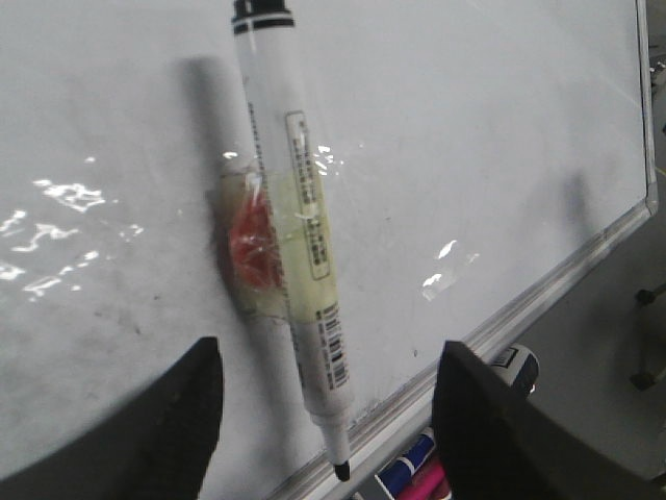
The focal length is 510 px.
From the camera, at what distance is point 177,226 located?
137 millimetres

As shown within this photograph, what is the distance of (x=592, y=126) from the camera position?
1.260 ft

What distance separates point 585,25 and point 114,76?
1.148 feet

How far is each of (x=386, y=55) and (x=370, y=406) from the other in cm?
13.6

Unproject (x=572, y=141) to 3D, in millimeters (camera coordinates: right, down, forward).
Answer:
(164, -60, 355)

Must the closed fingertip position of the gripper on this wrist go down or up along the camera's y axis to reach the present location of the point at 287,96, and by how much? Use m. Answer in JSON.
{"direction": "up", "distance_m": 0.065}

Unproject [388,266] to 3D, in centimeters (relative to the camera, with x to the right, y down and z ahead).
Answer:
(2.2, 1.5, 20.5)

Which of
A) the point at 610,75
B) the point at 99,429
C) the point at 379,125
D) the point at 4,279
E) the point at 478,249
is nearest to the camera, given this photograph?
the point at 99,429

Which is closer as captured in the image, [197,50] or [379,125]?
[197,50]

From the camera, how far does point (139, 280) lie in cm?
13.0

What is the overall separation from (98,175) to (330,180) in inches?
3.14

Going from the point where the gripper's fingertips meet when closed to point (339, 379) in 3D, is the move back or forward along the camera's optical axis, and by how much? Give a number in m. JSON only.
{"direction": "forward", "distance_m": 0.028}

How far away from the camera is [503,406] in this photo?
0.283 feet

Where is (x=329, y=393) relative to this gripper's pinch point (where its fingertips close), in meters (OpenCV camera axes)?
(-0.001, 0.012, 0.026)

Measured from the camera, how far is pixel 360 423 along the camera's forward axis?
0.192 meters

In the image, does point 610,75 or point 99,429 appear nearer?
point 99,429

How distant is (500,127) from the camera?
0.274m

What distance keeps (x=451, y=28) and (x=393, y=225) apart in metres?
0.098

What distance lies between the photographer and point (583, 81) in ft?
1.201

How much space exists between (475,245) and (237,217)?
0.500 feet

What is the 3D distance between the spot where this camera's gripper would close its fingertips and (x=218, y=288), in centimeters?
4.7

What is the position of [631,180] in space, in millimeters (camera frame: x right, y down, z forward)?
(267, -43, 465)

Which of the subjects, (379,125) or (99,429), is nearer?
(99,429)

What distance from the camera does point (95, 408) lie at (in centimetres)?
12.2

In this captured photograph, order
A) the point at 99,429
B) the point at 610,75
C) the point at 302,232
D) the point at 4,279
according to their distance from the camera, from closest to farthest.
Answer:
1. the point at 99,429
2. the point at 4,279
3. the point at 302,232
4. the point at 610,75

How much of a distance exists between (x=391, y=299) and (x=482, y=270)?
3.02 inches

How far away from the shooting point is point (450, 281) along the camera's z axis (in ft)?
0.787
